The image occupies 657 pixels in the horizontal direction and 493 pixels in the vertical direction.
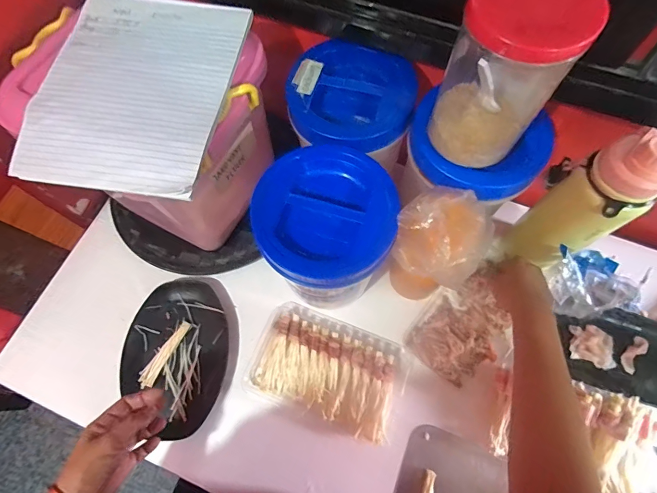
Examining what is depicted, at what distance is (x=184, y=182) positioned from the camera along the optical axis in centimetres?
35.8

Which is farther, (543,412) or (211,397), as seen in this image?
(211,397)

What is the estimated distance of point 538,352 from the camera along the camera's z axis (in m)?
0.380

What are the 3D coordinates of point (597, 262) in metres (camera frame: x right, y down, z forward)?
(0.410, 0.024, 0.572)

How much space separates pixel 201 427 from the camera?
0.543 m

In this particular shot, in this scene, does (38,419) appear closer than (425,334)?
No

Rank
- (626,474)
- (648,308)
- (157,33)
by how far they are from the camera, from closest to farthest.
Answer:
(157,33)
(626,474)
(648,308)

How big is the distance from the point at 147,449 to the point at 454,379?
42.0 centimetres

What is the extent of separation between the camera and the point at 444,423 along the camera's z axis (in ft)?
1.772

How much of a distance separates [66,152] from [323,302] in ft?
1.238

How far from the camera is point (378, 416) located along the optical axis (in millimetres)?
531

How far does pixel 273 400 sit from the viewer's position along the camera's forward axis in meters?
0.557

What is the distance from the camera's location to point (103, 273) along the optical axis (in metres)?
0.655

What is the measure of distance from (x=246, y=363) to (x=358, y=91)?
42.2 cm

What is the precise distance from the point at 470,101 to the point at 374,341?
36.3cm

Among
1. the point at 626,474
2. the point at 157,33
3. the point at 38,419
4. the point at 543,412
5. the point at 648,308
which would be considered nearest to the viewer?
the point at 543,412

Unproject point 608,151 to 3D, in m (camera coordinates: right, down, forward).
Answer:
(0.295, -0.100, 0.394)

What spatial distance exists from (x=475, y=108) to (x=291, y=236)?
0.247m

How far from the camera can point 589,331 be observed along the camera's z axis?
568mm

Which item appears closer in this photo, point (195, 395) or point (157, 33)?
point (157, 33)

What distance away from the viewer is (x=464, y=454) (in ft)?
1.713

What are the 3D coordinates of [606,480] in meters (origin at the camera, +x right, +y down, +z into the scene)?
(0.366, 0.308, 0.493)
